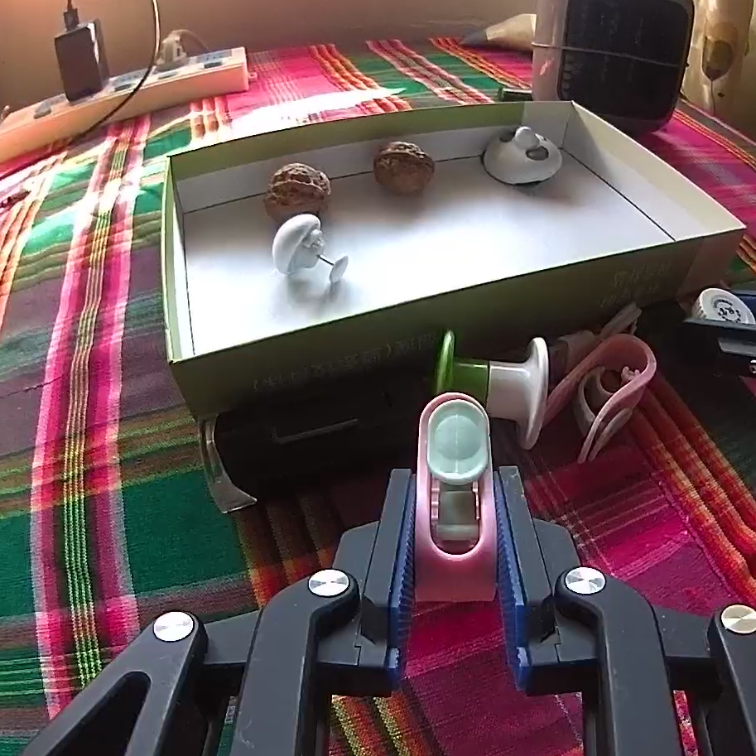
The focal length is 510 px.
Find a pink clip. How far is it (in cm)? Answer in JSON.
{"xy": [462, 574], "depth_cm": 9.8}
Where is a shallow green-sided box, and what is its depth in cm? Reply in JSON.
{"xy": [476, 256], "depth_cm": 22.3}
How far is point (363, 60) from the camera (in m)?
0.439
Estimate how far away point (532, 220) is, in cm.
24.7
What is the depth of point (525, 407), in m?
0.144
